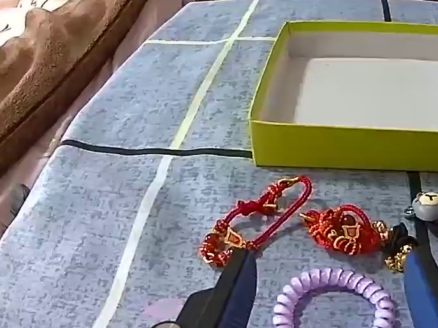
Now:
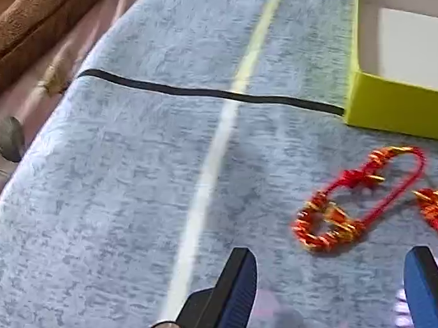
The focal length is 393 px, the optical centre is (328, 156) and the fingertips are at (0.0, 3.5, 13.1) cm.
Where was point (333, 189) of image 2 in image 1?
[232, 217]
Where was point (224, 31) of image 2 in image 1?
[170, 99]
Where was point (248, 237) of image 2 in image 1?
[168, 259]
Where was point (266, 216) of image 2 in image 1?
[184, 242]
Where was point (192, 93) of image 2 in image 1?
[139, 153]
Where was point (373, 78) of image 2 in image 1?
[268, 124]
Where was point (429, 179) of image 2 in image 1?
[324, 203]
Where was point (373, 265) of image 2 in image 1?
[263, 276]
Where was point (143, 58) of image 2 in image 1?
[107, 127]
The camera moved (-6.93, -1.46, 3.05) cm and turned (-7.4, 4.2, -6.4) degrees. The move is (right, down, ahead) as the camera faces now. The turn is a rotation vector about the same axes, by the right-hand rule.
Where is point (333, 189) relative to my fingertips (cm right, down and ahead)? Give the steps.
In image 1: (232, 217)
Lens distortion: small
With the camera's turn undone = (232, 217) rotated by (7.4, -4.2, 6.4) degrees = (199, 154)
Parallax in x = 199 - 333 = -134 px
Pixels from centre = 199 - 328 = -129 px
Depth = (focal length * move right - pixels from centre * move ahead) / parallax = (393 * (-6.93) - (-129) * 3.05) / (-134) = (-2723.49 - (-393.45)) / (-134) = -2330.04 / (-134) = 17.4 cm
Right of the camera = (x - centre x) * depth / focal length = (333 - 328) * 17.4 / 393 = 0.2 cm
Down from the camera = (y - centre y) * depth / focal length = (189 - 156) * 17.4 / 393 = 1.5 cm
From the fingertips = (right, down, depth) - fingertips = (0.2, 1.5, 17.4) - (0.0, 3.5, 13.1) = (0.2, -2.0, 4.3) cm
If I closed now, would that point be between the fingertips? no
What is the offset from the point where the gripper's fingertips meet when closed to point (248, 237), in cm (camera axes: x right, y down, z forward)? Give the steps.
In image 1: (168, 259)
Lens distortion: too large to triangulate
Estimated depth ≈ 15.5 cm
Right of the camera = (x - centre x) * depth / focal length = (248 - 328) * 15.5 / 393 = -3.2 cm
Down from the camera = (y - centre y) * depth / focal length = (237 - 156) * 15.5 / 393 = 3.2 cm
From the fingertips = (right, down, depth) - fingertips = (-3.2, 3.2, 15.5) - (0.0, 3.5, 13.1) = (-3.2, -0.3, 2.4) cm
If I closed now, would that point be between the fingertips? no
